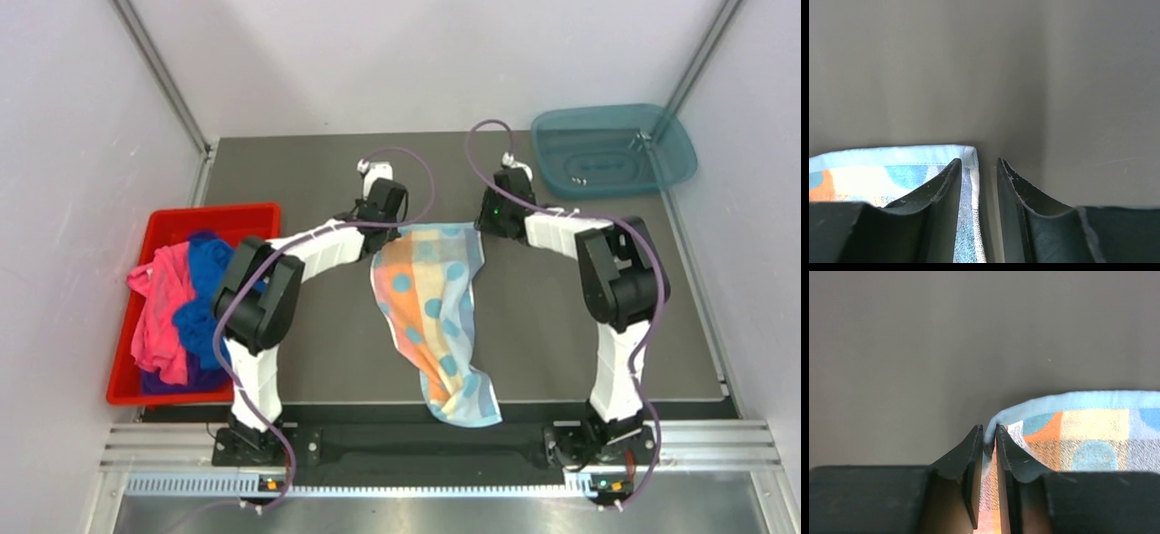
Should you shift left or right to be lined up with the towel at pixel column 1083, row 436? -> right
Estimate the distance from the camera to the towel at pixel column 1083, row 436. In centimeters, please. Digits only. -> 16
